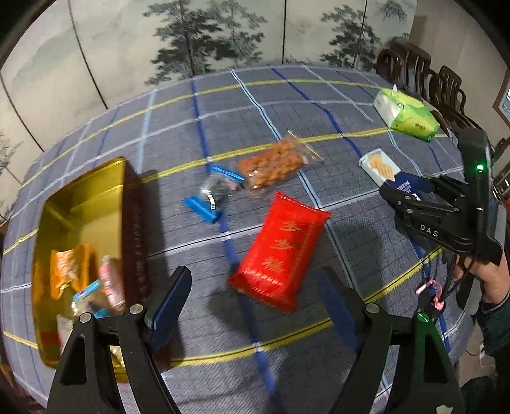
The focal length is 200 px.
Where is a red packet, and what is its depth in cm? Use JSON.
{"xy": [273, 267], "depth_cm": 16.2}
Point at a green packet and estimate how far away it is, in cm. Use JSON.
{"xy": [404, 114], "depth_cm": 25.0}
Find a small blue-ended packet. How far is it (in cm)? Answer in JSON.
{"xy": [223, 182], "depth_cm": 20.2}
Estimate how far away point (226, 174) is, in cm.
20.7
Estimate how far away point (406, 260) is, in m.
0.170
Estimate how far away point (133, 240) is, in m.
0.159
